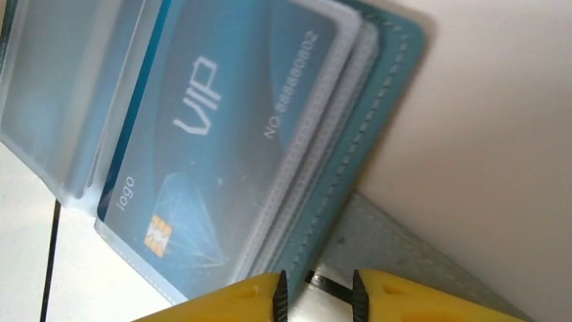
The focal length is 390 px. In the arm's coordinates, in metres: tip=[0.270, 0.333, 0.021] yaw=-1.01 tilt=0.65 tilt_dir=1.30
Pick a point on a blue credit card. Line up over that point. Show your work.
Blue credit card: at (214, 135)
Spot straight below the gripper: (336, 279)
Error right in the image ≈ -0.027 m
Error up in the image ≈ 0.038 m
Image right, in the arm's axes = (cos(yaw), sin(yaw)) = (cos(-1.01), sin(-1.01)) = (0.532, -0.847)
Image up, in the arm's axes = (-sin(yaw), cos(yaw)) = (0.847, 0.532)
Move = error right * image right + error up * image up = -0.027 * (0.532, -0.847) + 0.038 * (0.847, 0.532) = (0.018, 0.043) m
Target = tip + move = (0.270, 0.333) + (0.018, 0.043) = (0.288, 0.376) m
Length of the move = sqrt(0.018^2 + 0.043^2) = 0.047 m
Lined up before the move (within 0.02 m)? 0.047 >= 0.02, so no
